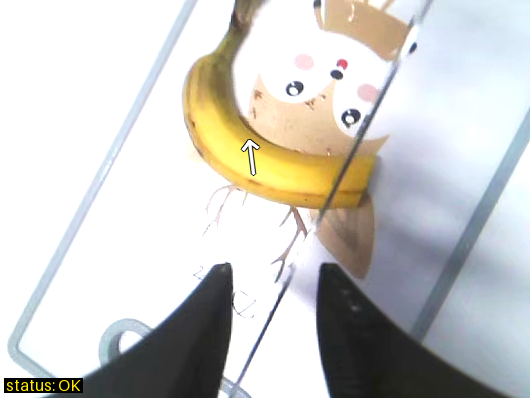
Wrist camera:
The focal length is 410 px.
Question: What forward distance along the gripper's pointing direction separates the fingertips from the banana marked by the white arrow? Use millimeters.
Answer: 124

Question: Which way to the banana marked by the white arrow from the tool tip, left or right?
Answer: left

